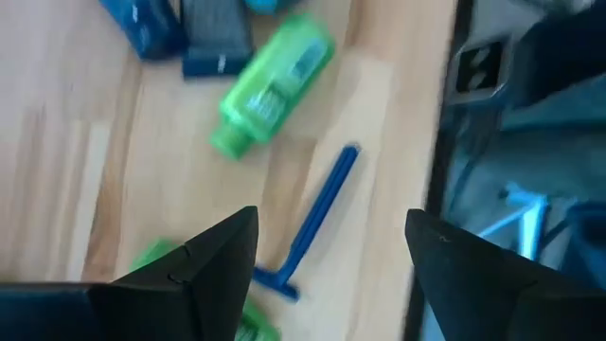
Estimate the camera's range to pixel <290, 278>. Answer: 0.217 m
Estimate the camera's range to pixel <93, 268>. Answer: 0.175 m
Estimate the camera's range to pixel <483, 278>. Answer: 0.066 m
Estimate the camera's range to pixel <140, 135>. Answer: 0.181 m
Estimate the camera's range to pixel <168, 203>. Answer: 0.188 m
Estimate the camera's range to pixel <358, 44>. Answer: 0.228 m
